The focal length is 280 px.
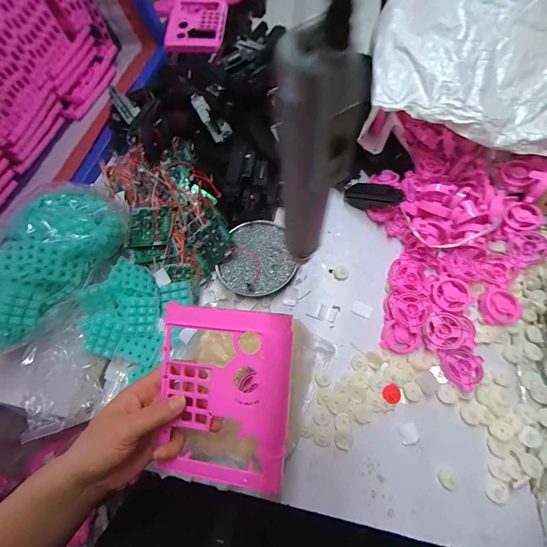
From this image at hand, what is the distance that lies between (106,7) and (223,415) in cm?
88.6

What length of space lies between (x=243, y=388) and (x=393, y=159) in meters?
0.479

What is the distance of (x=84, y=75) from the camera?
643 millimetres

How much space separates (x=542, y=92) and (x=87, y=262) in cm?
69.4

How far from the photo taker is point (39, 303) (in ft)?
1.313

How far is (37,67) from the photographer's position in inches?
21.29

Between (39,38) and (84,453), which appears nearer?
(84,453)

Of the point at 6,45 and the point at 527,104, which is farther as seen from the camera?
the point at 6,45

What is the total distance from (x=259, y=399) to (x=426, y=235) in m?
0.335

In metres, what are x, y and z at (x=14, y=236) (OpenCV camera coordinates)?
(-0.368, -0.052, 0.393)

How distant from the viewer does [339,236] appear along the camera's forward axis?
48.5 centimetres

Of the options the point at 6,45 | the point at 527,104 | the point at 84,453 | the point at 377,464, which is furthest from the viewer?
the point at 6,45

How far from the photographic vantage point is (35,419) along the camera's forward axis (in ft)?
1.248

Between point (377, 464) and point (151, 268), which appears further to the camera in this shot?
point (151, 268)

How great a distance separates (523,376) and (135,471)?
0.475 m

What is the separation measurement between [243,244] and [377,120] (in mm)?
325

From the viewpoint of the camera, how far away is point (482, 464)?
33.3cm

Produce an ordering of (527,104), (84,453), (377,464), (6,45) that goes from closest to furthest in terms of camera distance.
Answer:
(84,453), (377,464), (527,104), (6,45)

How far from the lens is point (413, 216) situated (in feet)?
1.464

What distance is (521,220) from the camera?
0.422 m

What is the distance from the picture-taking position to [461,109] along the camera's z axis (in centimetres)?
38.0

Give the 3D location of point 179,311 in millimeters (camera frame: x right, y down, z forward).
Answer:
(-95, 38, 278)

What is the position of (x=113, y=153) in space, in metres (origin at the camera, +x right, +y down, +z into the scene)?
(-0.338, -0.254, 0.583)
